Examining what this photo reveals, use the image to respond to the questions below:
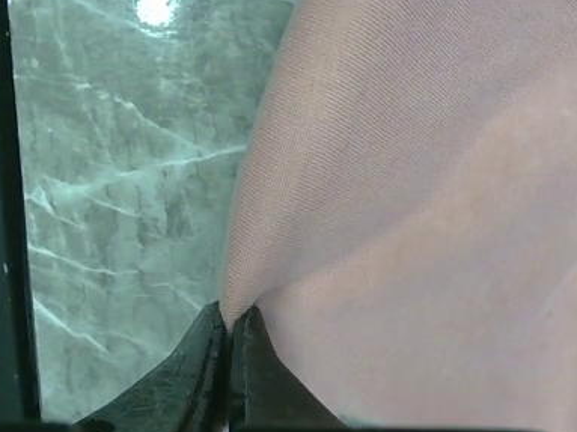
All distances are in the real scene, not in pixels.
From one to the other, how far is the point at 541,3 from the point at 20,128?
16.5cm

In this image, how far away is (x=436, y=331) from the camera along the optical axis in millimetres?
197

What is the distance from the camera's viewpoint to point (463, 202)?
0.604ft

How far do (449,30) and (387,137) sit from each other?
3.0 cm

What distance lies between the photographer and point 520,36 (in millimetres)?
168

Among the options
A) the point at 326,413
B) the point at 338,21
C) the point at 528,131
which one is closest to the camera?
the point at 326,413

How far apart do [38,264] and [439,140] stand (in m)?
0.14

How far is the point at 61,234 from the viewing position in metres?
0.21

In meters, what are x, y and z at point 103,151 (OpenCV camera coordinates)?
(-0.064, -0.022, 0.201)

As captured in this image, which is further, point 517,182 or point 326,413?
point 517,182

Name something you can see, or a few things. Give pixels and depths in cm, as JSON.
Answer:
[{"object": "cloth", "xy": [482, 158], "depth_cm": 18.1}]

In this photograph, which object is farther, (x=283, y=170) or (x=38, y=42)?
(x=38, y=42)

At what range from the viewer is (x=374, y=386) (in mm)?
202

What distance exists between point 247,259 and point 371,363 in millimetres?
82

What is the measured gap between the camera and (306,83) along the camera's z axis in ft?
0.44

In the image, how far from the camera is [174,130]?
0.655 ft

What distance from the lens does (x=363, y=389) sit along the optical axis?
203 mm

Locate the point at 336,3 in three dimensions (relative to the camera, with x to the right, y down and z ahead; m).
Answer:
(0.010, -0.046, 0.133)
